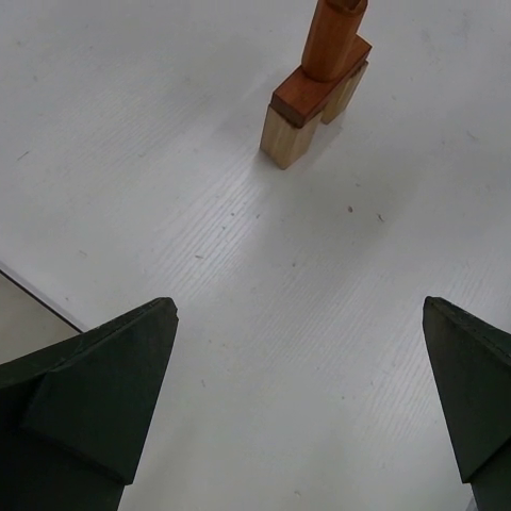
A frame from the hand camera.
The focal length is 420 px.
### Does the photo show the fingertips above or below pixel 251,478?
The fingertips appear above pixel 251,478 in the photo.

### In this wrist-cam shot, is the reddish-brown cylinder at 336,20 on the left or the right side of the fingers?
Looks like right.

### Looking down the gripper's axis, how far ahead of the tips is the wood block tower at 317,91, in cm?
19.4 cm from the fingertips.

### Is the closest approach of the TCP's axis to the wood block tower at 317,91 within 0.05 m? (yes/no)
Yes.

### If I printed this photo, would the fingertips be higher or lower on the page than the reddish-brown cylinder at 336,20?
The fingertips are lower in the photo.

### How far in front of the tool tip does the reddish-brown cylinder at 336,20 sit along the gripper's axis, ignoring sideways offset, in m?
About 0.182 m.

